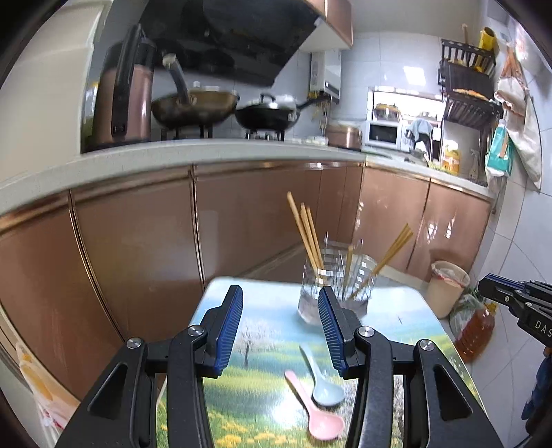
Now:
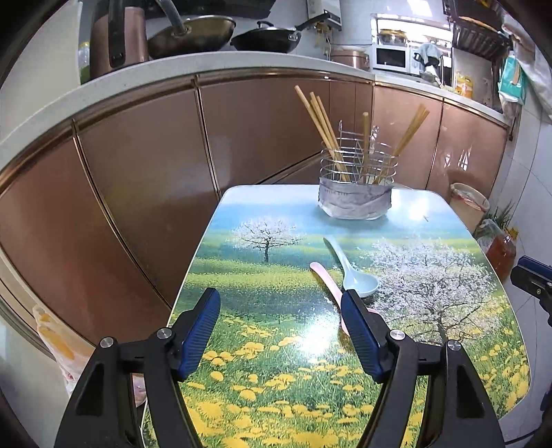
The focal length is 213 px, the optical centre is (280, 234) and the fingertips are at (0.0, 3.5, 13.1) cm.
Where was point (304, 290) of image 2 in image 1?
[278, 395]
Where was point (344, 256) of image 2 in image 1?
[316, 365]
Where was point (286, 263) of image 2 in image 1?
[264, 369]
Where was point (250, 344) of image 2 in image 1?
[229, 436]
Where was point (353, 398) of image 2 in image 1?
out of view
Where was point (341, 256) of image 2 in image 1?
[314, 365]
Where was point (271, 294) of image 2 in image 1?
[249, 396]
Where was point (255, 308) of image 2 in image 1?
[234, 407]
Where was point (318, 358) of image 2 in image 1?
out of view
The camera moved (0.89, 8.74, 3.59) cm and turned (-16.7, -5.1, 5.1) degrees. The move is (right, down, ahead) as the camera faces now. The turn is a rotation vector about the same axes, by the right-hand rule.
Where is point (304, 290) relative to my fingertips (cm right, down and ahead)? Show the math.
Match in image 1: (278, 395)
Lens distortion: too large to triangulate
Depth ≈ 29.1 cm
Right of the camera ≈ 3.4 cm
Down from the camera ≈ 7.8 cm
From the fingertips = (right, down, depth) - fingertips = (3.4, 7.8, 29.1) - (0.0, 3.5, 13.1) = (3.4, 4.3, 16.0) cm
If I closed now, would that point be between the fingertips? no
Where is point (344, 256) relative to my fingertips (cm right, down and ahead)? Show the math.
Match in image 1: (316, 365)
Lens distortion: too large to triangulate
Depth ≈ 31.9 cm
Right of the camera ≈ 9.9 cm
Down from the camera ≈ 3.4 cm
From the fingertips = (right, down, depth) - fingertips = (9.9, 3.4, 31.9) - (0.0, 3.5, 13.1) = (9.9, -0.1, 18.8) cm
If I closed now, would that point be between the fingertips? no
